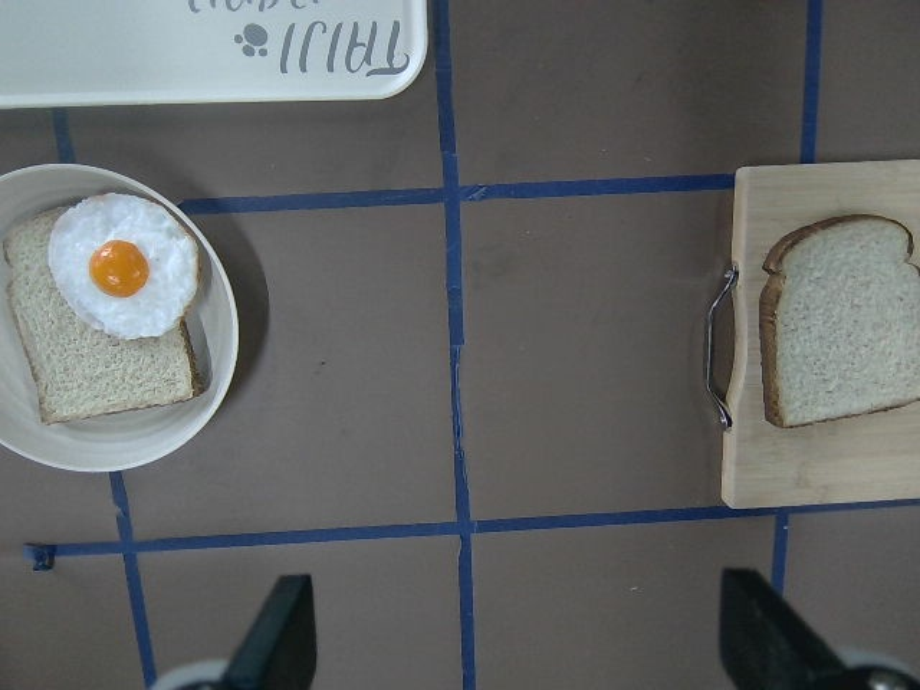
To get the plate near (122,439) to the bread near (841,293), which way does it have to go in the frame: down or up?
Up.
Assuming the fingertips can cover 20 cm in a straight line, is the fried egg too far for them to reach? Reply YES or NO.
YES.
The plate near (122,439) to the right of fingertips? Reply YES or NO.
NO.
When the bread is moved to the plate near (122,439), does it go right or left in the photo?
Left.
